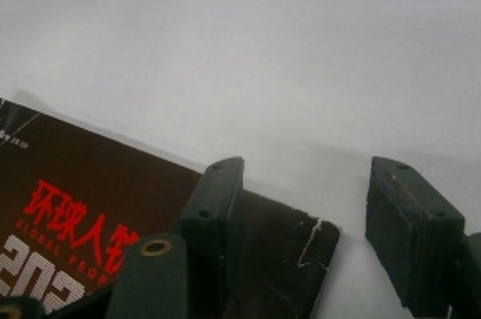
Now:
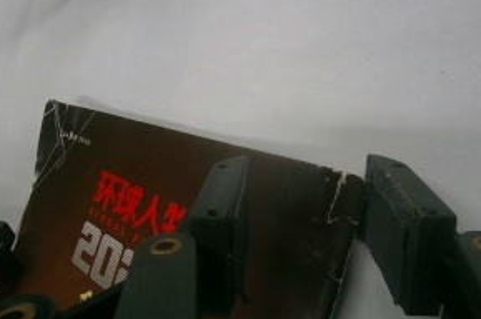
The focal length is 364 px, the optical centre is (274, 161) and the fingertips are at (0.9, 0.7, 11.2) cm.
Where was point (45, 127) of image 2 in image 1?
out of view
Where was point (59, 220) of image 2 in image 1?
out of view
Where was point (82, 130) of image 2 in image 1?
[18, 130]
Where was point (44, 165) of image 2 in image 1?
out of view
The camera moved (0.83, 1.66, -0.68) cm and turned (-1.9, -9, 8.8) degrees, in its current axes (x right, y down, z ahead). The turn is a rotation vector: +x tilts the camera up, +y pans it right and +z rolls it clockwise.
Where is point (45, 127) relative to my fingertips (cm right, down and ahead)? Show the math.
In image 1: out of view, so can't triangulate
Depth by eye ≈ 23.5 cm
Right of the camera ≈ -14.9 cm
Down from the camera ≈ -2.3 cm
Offset = (right, down, depth) - fingertips = (-14.9, -2.3, 23.5) - (0.9, 0.7, 11.2) = (-15.8, -3.0, 12.3) cm
Would closing now pinch that exact spot? no
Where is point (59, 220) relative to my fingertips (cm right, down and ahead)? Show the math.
In image 1: out of view, so can't triangulate
Depth by eye ≈ 20.0 cm
Right of the camera = (x - centre x) · depth / focal length = (59 - 274) · 20.0 / 364 = -11.8 cm
Down from the camera = (y - centre y) · depth / focal length = (220 - 161) · 20.0 / 364 = 3.2 cm
Offset = (right, down, depth) - fingertips = (-11.8, 3.2, 20.0) - (0.9, 0.7, 11.2) = (-12.7, 2.5, 8.8) cm
Would closing now pinch that exact spot? no
